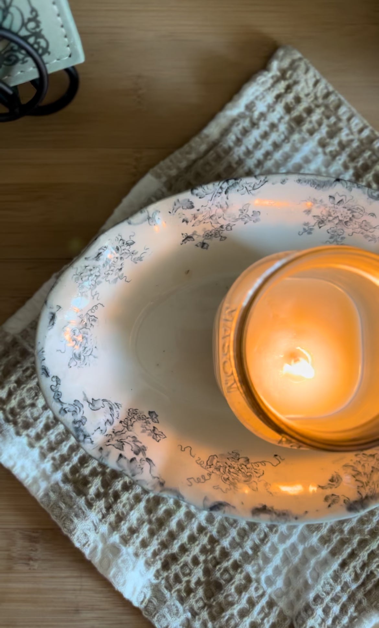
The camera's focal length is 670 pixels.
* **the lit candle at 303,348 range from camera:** 0.306 m.
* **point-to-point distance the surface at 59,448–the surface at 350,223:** 0.184 m.
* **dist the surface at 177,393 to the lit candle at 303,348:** 0.064 m.
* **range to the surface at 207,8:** 0.366 m.
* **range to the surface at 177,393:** 0.320 m.
